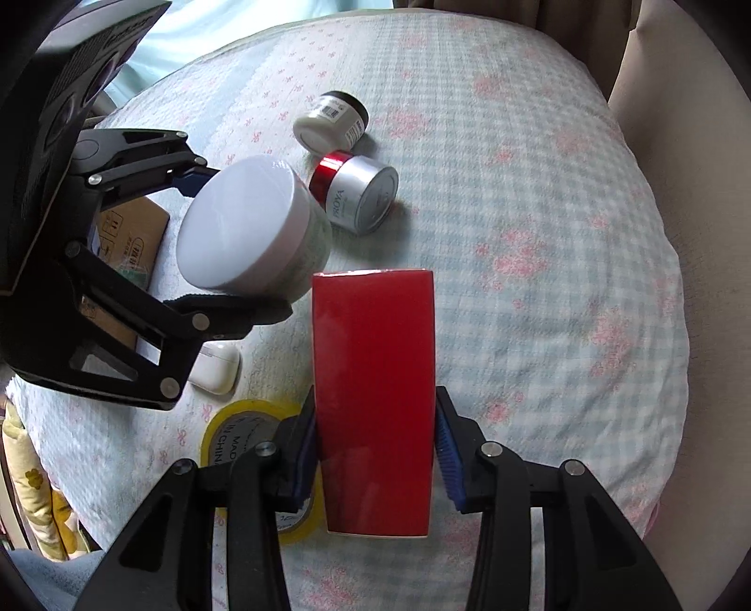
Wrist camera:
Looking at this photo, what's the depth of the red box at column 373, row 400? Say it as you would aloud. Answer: Nine centimetres
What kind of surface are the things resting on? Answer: They are resting on a soft, padded surface covered with pale blue and white checked fabric with pink flowers.
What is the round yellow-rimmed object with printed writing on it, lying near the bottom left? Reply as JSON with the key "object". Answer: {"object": "roll of tape"}
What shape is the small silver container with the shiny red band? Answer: It is a short cylinder.
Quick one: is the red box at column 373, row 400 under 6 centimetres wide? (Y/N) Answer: Y
